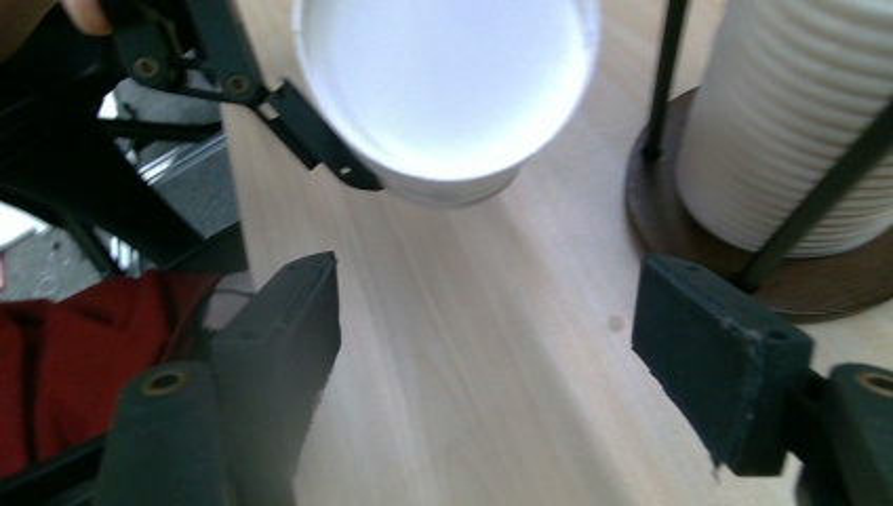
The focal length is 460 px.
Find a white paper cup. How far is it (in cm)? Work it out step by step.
Pixel: (447, 79)
Edge pixels: (314, 103), (578, 103)
Span in the image = 578 - 314 = 264 px
True span ≈ 4.7 cm
Depth = focal length · true span / span in the image = 460 · 4.7 / 264 = 8.2 cm
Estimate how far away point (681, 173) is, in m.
0.177
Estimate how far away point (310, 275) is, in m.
0.088
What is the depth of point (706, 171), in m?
0.156
